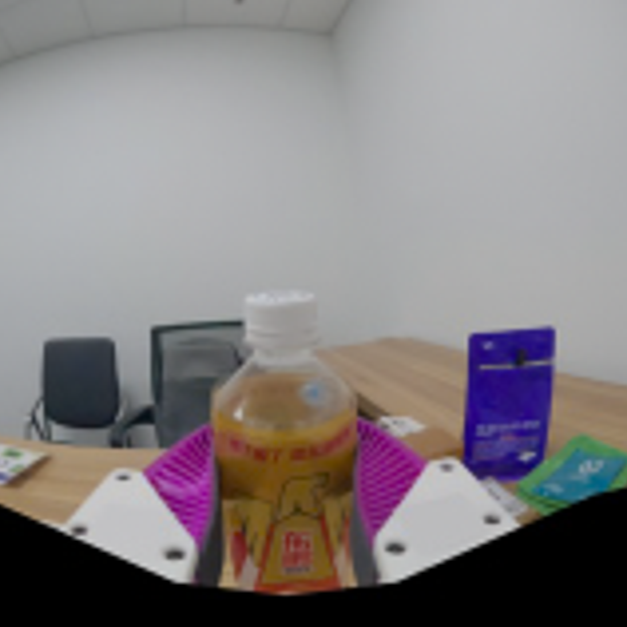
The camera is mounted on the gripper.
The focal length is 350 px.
Locate any tabletop and estimate the distance from the camera (cm). Answer: 438,386, 81 cm
Where in the image can you see the bottle? Answer: 283,434
